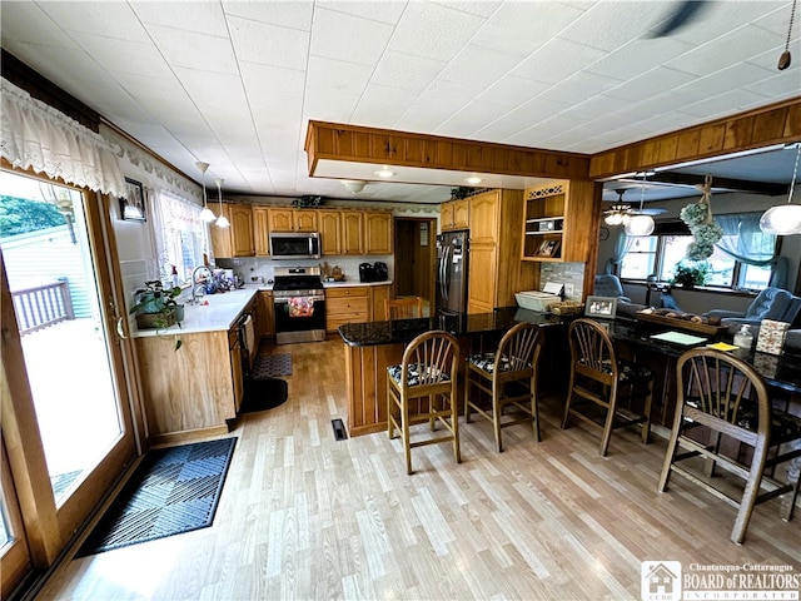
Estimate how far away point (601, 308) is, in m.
3.053
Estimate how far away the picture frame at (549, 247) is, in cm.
339.8
